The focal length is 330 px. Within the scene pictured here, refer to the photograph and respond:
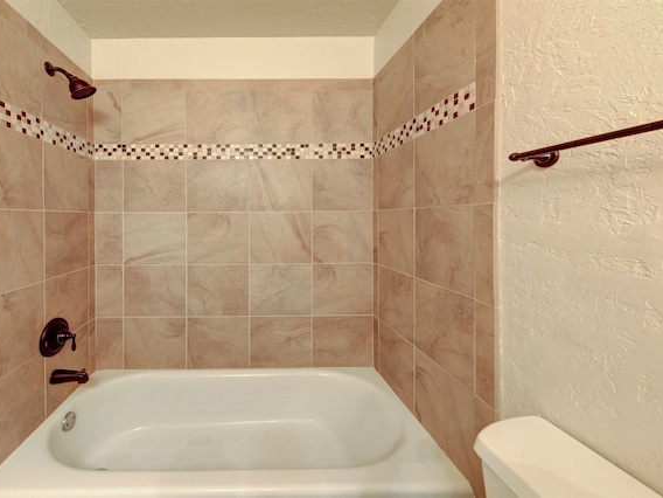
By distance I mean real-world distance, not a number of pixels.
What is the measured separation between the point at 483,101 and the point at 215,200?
1.26 m

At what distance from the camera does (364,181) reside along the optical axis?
68.6 inches

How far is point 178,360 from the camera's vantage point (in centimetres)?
168

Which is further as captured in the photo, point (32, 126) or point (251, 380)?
point (251, 380)

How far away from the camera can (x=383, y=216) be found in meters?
1.63

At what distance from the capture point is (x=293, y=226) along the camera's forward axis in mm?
1714

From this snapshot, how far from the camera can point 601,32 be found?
628 millimetres

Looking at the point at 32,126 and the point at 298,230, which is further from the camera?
the point at 298,230

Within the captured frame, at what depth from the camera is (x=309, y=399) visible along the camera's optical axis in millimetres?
1684

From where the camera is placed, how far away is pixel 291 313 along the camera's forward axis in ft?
5.68

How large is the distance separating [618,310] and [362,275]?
1205mm

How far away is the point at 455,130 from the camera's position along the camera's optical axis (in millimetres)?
1048

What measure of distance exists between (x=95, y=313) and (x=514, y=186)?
1.87m

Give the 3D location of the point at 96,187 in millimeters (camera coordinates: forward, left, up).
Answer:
(1618, 1171, 304)

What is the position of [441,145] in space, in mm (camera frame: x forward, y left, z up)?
(1128, -364, 343)

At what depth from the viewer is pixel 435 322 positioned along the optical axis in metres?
1.17

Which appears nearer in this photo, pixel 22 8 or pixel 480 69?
pixel 480 69

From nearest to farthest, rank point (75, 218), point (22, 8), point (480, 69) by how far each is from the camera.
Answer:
point (480, 69) → point (22, 8) → point (75, 218)

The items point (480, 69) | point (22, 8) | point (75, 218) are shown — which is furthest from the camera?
point (75, 218)

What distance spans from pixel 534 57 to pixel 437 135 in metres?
0.40

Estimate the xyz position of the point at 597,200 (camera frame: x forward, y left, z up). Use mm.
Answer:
(636, -487, 89)

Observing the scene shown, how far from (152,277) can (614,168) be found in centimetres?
177

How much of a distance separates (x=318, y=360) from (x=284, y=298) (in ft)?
1.22
